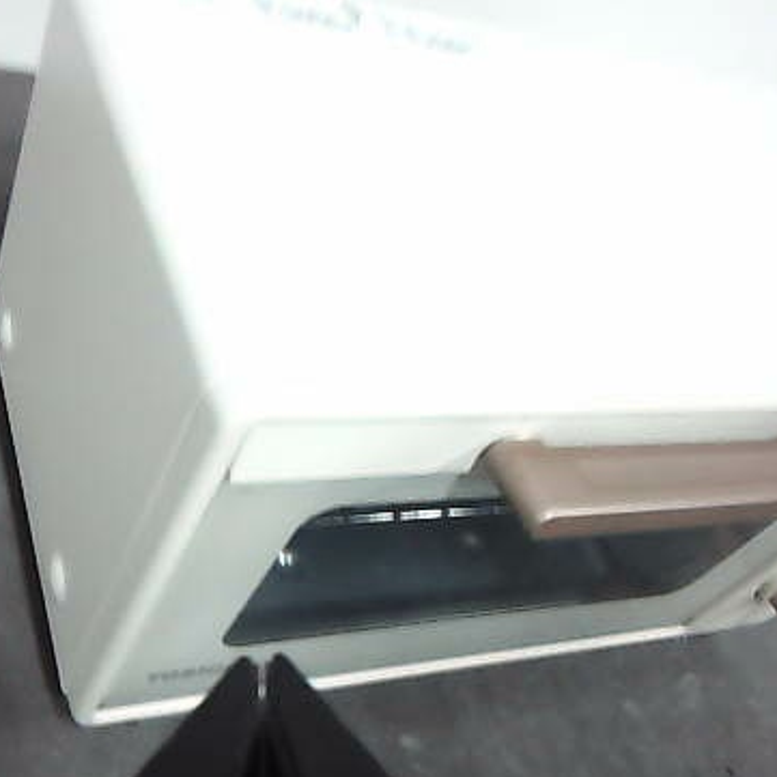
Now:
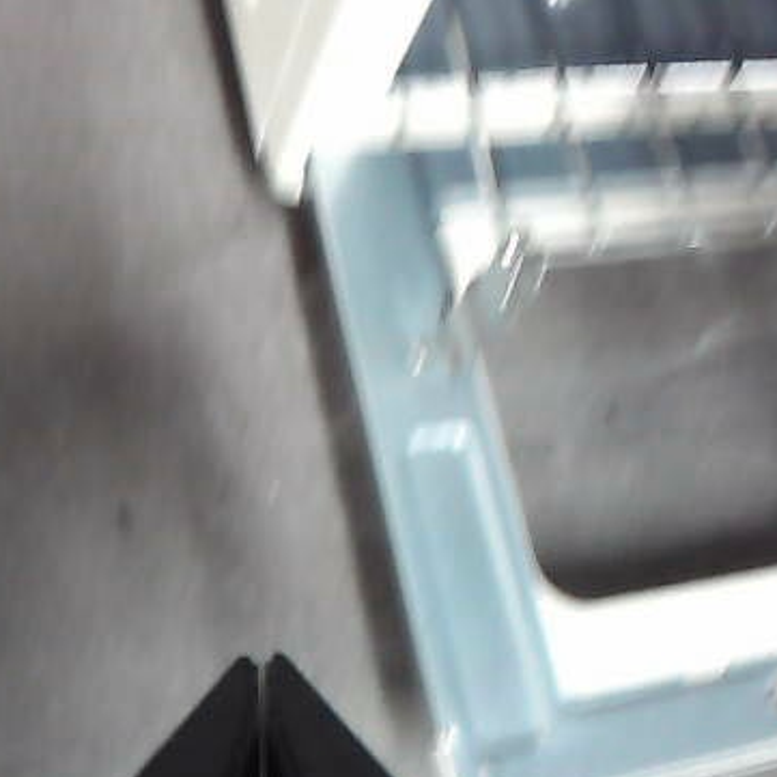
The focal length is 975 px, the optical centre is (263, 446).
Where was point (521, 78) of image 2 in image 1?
[254, 644]
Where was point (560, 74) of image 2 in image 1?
[281, 638]
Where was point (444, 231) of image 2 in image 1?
hidden
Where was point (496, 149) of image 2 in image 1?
hidden
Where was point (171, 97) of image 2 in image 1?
out of view
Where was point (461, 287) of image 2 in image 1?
out of view
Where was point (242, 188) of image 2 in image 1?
[54, 708]
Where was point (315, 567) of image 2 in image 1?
out of view
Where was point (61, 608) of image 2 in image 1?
out of view
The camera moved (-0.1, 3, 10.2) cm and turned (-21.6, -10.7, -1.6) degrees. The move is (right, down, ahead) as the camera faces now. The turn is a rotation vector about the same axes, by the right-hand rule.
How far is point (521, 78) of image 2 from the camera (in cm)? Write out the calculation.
In image 1: (254, 644)
Lens distortion: small
Corrected for the turn = (254, 644) rotated by (21.6, 10.7, 1.6) degrees = (439, 273)
Parallax in y = 273 − 78 = 195 px
Pixels from centre = 273 − 446 = -173 px
Depth = (focal length × move down − pixels from centre × move ahead) ÷ parallax = (975 × 3 − (-173) × 10.2) ÷ 195 = (2925 − (-1764.6)) ÷ 195 = 4689.6 ÷ 195 = 24.0 cm
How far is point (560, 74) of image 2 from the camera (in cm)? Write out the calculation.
In image 1: (281, 638)
Lens distortion: small
Corrected for the turn = (281, 638) rotated by (21.6, 10.7, 1.6) degrees = (468, 268)
Parallax in y = 268 − 74 = 194 px
Pixels from centre = 268 − 446 = -178 px
Depth = (focal length × move down − pixels from centre × move ahead) ÷ parallax = (975 × 3 − (-178) × 10.2) ÷ 194 = (2925 − (-1815.6)) ÷ 194 = 4740.6 ÷ 194 = 24.4 cm
